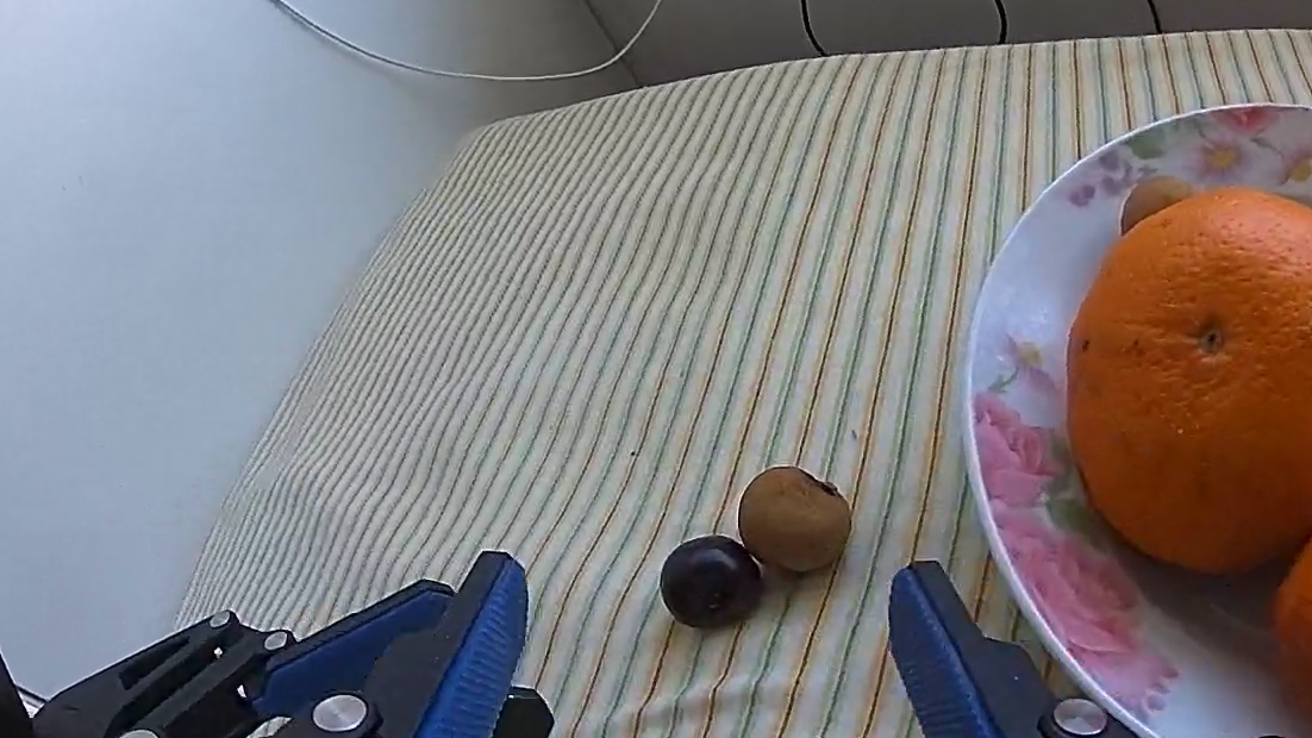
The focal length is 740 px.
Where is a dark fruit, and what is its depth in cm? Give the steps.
Location: (712, 580)
Opposite edges: (660, 582), (762, 582)
Size in the image = 762 - 660 = 102 px
Actual size ≈ 2.5 cm
Distance from the camera = focal length · actual size / size in the image = 740 · 2.5 / 102 = 18.1 cm
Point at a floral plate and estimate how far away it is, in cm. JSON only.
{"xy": [1169, 650], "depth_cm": 11.0}
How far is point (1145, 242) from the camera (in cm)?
11.8
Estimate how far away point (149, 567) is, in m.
0.306
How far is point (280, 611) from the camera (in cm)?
26.3
